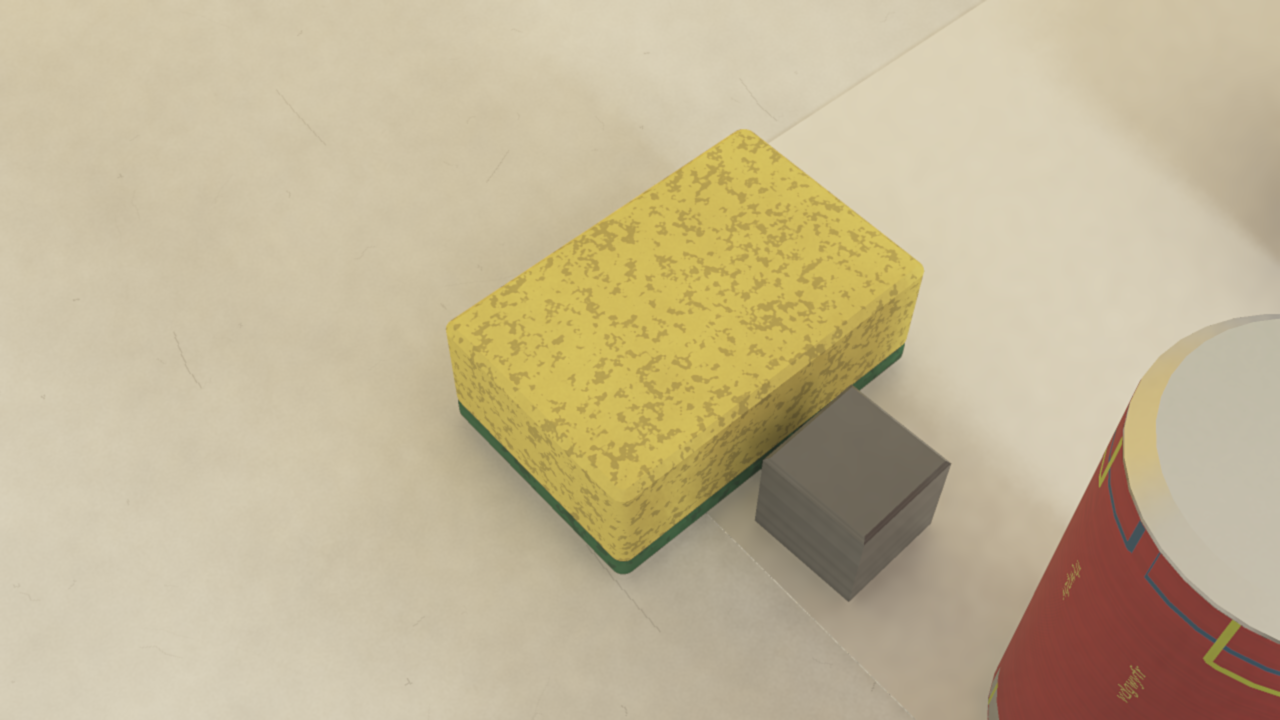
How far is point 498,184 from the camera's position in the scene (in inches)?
17.11

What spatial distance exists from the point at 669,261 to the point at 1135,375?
0.131 metres

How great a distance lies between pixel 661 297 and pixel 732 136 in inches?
2.26

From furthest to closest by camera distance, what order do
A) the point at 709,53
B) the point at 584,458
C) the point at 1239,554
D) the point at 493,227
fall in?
the point at 709,53, the point at 493,227, the point at 584,458, the point at 1239,554

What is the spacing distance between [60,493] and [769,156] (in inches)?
7.91

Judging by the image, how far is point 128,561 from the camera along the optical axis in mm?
362

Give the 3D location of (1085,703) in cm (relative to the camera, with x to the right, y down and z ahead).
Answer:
(8.3, 6.4, 27.6)

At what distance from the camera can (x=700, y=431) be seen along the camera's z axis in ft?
1.112

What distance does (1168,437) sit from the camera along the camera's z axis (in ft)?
0.786

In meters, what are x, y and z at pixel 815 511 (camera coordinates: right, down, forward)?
(0.040, 0.035, 0.340)

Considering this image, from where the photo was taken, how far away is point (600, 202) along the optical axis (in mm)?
431

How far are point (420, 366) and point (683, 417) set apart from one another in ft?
0.293

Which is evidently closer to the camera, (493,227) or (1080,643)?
(1080,643)

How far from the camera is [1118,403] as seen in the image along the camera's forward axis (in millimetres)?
390

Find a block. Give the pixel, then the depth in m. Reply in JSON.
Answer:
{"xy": [850, 491], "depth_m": 0.338}

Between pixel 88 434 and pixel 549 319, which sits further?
pixel 88 434

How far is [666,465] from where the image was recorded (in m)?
0.335

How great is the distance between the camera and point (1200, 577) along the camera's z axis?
228mm
